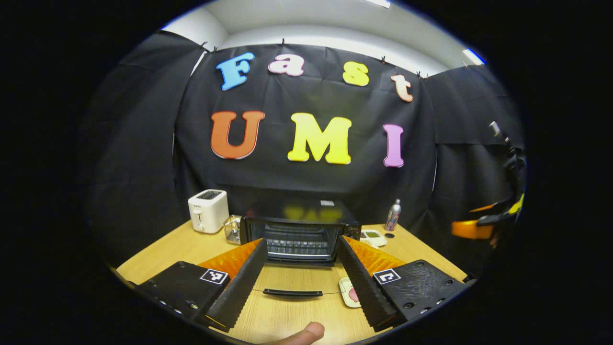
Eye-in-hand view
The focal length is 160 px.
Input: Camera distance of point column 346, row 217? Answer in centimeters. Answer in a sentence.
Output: In camera coordinates, point column 346, row 217 has a depth of 40.8 centimeters.
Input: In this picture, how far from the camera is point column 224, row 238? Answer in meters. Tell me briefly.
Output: Point column 224, row 238 sits 0.484 meters from the camera.
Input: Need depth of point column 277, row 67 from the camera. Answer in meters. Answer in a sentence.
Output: Seen from the camera, point column 277, row 67 lies at a depth of 0.680 meters.
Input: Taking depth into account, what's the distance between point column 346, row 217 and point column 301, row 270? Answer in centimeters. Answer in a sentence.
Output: In the real scene, point column 346, row 217 and point column 301, row 270 are separated by 22.8 centimeters, point to point.
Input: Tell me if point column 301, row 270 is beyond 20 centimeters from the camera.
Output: Yes
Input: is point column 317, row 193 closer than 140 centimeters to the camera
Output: Yes
